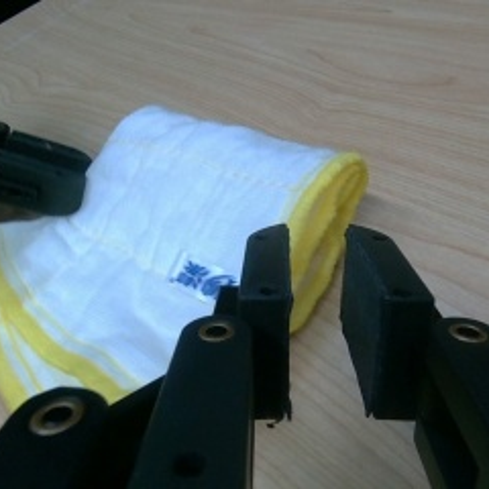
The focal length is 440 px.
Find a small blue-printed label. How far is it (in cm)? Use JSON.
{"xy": [198, 278], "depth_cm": 15.6}
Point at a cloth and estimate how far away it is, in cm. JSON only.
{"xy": [82, 288], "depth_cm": 17.4}
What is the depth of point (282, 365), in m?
0.078
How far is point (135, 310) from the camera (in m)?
0.161
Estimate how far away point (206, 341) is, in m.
0.070
